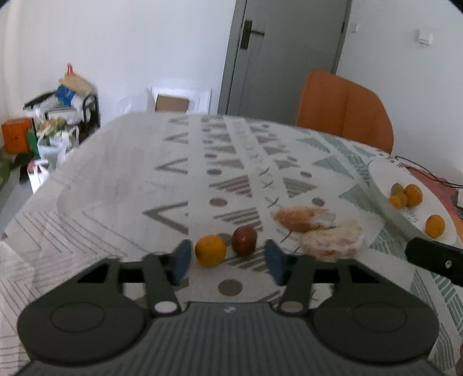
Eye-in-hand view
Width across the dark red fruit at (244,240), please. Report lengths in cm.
2.2 centimetres.
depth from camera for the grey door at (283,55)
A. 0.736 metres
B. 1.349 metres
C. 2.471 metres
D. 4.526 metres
B
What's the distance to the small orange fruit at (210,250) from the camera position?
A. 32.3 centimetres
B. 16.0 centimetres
B
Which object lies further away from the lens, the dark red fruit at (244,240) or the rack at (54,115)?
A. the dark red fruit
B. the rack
B
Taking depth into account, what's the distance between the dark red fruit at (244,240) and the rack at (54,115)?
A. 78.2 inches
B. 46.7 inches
A
